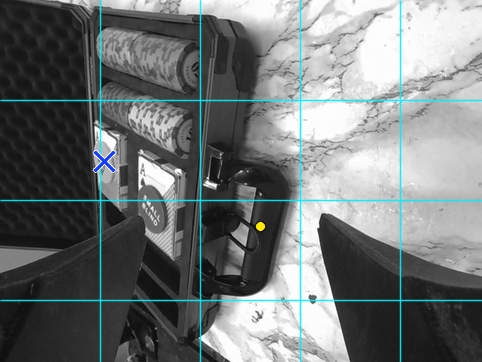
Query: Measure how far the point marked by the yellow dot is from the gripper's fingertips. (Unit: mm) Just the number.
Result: 105
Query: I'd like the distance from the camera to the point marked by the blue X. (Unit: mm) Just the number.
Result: 336
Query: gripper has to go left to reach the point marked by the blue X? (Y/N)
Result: Y
